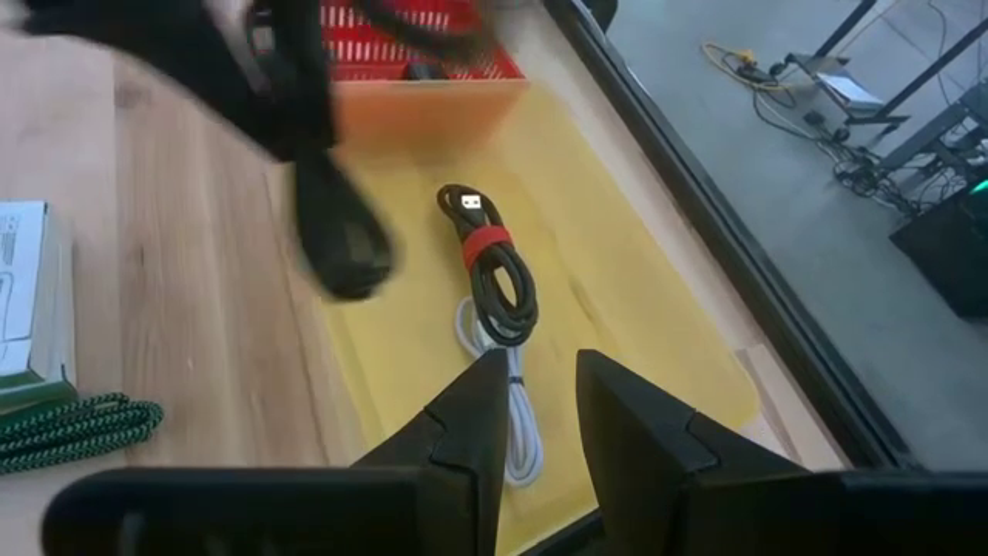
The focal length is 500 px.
1. How far does the red strap sit to either side of the jaws?
1.8 cm left
2. how much further does the gripper need to advance to be level with the red strap
18.6 cm
